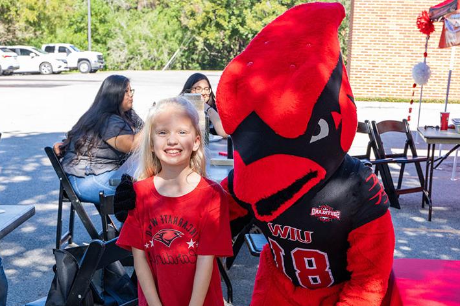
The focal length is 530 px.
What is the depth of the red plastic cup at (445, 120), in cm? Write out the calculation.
Opposite edges: (444, 112), (444, 130)
Physical span ≈ 21.9 cm
Span in the image = 130 - 112 = 18 px
Depth = focal length * physical span / span in the image = 530 * 21.9 / 18 = 644.8 cm
